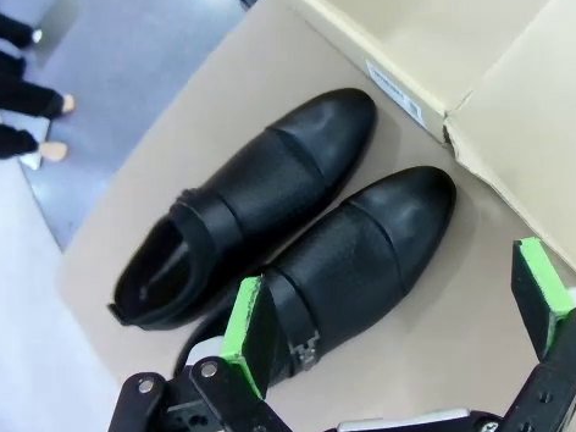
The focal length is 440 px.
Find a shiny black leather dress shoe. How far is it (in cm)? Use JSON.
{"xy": [217, 233], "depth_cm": 30.7}
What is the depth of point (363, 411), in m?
0.35
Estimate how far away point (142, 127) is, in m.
1.60
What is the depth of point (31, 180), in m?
1.81
